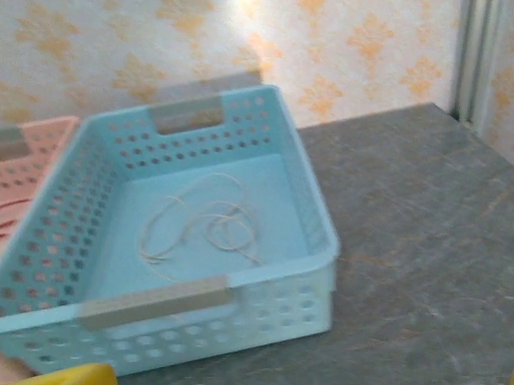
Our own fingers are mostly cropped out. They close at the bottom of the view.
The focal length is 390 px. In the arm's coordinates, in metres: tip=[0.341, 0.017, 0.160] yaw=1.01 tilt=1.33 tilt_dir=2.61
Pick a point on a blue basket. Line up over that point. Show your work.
Blue basket: pixel (190, 300)
Where the gripper would land: below the picture
Gap right in the picture ≈ -0.074 m
Gap up in the picture ≈ 0.088 m
Picture right, in the arm's axes = (cos(yaw), sin(yaw)) = (cos(1.01), sin(1.01)) = (0.532, 0.847)
Picture up, in the arm's axes = (-sin(yaw), cos(yaw)) = (-0.847, 0.532)
Move = gap right × picture right + gap up × picture up = -0.074 × (0.532, 0.847) + 0.088 × (-0.847, 0.532) = (-0.114, -0.016) m
New position = tip + move = (0.341, 0.017) + (-0.114, -0.016) = (0.227, 0.001) m
Length of the move = √((-0.114)² + (-0.016)²) = 0.115 m
Lined up before moving (within 0.02 m)? 0.115 ≥ 0.02, so no
